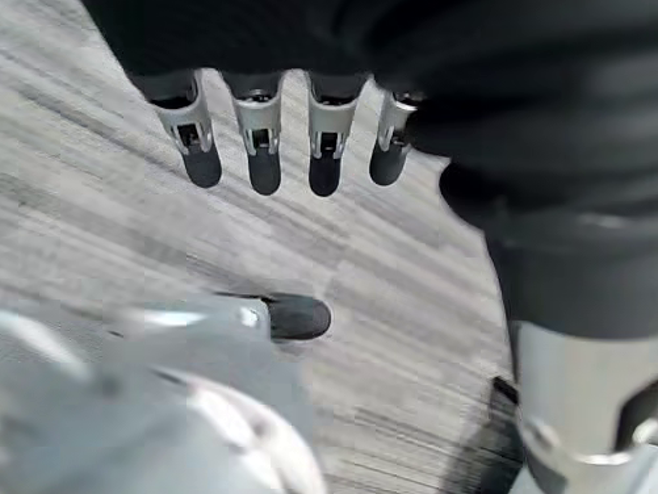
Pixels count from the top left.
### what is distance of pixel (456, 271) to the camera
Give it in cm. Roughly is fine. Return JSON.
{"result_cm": 84}

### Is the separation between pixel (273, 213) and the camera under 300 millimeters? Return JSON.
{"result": false}

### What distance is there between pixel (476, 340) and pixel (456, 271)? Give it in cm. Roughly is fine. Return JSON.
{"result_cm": 16}

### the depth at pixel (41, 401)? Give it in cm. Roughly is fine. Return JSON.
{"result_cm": 12}

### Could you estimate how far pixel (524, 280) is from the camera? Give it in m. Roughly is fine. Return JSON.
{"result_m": 0.07}

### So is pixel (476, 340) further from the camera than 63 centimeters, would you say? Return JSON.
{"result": true}

